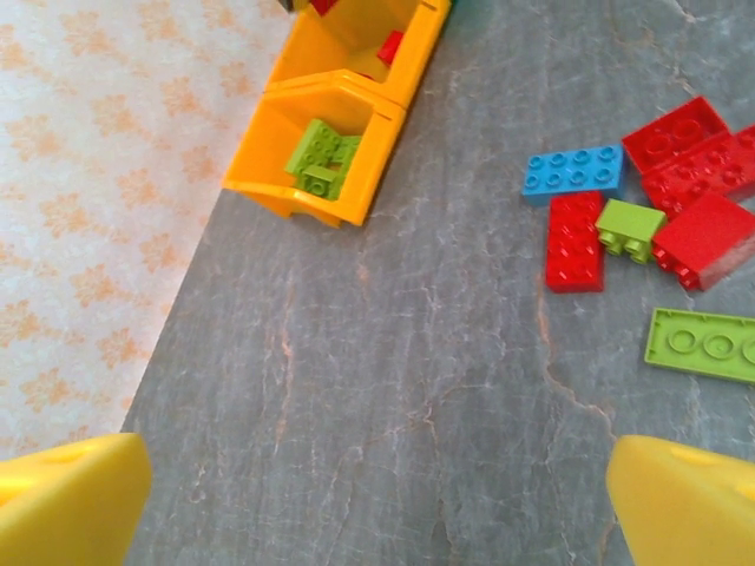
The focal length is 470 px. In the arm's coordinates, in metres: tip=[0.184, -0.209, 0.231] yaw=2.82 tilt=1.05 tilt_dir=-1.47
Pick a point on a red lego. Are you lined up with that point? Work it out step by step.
Red lego: pixel (575, 254)
Going straight down, the gripper lands at: (624, 490)
Offset right in the picture: about 0.007 m (as if seen from straight overhead; perspective puts the point's pixel left of the landing spot)
Offset up in the picture: about 0.137 m
Picture right, in the arm's axes = (cos(yaw), sin(yaw)) = (cos(2.82), sin(2.82)) = (-0.949, 0.316)
Picture up, in the arm's axes = (-sin(yaw), cos(yaw)) = (-0.316, -0.949)
Move = offset right * picture right + offset up * picture up = 0.007 * (-0.949, 0.316) + 0.137 * (-0.316, -0.949) = (-0.050, -0.128) m
New position = tip + move = (0.184, -0.209) + (-0.050, -0.128) = (0.134, -0.337) m
Distance to move = sqrt((-0.050)^2 + (-0.128)^2) = 0.137 m
Lined up (within 0.02 m)? 0.137 >= 0.02, so no
